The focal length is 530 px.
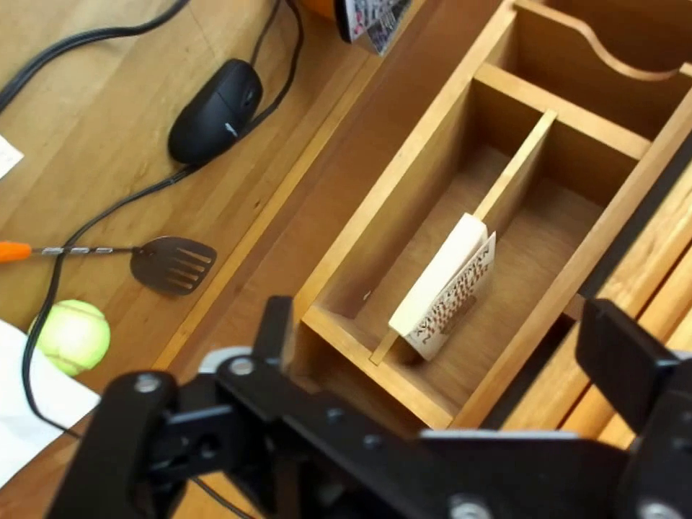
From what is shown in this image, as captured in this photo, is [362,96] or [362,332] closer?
[362,332]

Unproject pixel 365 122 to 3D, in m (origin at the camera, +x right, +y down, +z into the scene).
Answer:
(0.024, -0.168, 0.649)

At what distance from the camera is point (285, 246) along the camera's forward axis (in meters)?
0.648

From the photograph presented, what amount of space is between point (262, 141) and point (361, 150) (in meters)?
0.141

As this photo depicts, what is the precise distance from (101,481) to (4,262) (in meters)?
0.372

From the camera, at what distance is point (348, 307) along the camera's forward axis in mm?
564

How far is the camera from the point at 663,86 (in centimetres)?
43.6

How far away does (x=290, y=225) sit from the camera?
651 mm

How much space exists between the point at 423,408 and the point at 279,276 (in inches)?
10.87

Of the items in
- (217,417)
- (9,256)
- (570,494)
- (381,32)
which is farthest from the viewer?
(381,32)

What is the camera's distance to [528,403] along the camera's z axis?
362 mm

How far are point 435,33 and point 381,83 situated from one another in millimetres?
91

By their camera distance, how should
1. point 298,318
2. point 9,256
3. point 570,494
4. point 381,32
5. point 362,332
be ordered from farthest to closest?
point 362,332
point 298,318
point 381,32
point 9,256
point 570,494

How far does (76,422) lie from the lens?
443mm

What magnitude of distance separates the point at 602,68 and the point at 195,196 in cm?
38.8

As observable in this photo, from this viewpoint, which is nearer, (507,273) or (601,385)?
(601,385)

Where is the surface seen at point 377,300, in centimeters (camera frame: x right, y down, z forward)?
(3.5, 4.7, 60.2)

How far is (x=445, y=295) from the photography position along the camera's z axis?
0.432 meters

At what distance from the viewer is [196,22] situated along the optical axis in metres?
0.402

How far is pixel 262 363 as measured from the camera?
4.65 inches

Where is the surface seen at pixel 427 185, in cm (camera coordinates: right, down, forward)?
(8.4, -7.6, 54.6)

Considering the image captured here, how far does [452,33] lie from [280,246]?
332 millimetres
